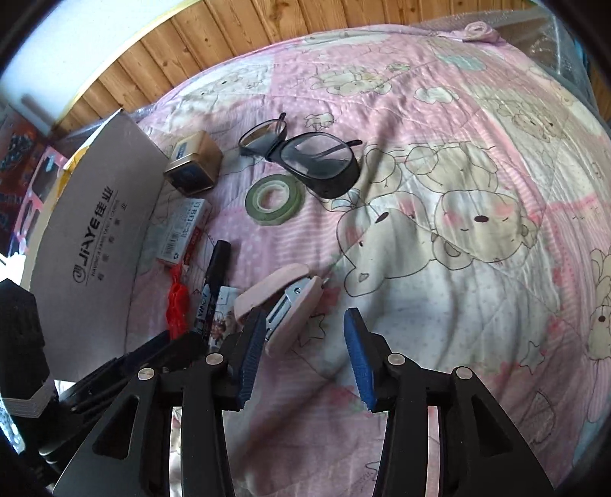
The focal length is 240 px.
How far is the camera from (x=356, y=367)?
0.087 metres

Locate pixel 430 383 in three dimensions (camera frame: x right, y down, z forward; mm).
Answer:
(46, 47, 66)

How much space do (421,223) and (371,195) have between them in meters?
0.045

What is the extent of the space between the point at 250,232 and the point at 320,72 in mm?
291

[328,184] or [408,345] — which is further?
[328,184]

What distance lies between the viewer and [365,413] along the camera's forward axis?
0.389 ft

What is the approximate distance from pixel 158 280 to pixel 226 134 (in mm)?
203

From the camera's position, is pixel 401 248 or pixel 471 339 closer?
pixel 471 339

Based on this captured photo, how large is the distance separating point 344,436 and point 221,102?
0.464 meters

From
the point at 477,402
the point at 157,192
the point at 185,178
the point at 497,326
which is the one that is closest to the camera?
the point at 477,402

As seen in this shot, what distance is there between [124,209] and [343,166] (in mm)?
243

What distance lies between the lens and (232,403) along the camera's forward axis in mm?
65

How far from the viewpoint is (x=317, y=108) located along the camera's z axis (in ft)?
0.803

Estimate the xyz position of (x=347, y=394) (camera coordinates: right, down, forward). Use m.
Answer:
(0.028, 0.089, 0.127)

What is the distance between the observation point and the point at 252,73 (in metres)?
0.357

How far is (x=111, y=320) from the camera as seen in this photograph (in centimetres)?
18.9

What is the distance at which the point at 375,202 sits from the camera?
175 mm

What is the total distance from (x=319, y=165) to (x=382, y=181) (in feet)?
0.176

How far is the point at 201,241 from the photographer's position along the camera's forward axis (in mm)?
209

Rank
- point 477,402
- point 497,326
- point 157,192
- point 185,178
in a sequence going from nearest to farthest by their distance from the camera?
1. point 477,402
2. point 497,326
3. point 185,178
4. point 157,192

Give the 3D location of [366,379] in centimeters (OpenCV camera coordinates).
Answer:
(2.3, 4.5, 7.4)

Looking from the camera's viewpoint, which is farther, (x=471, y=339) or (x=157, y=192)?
(x=157, y=192)

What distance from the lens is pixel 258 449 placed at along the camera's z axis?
12.1cm
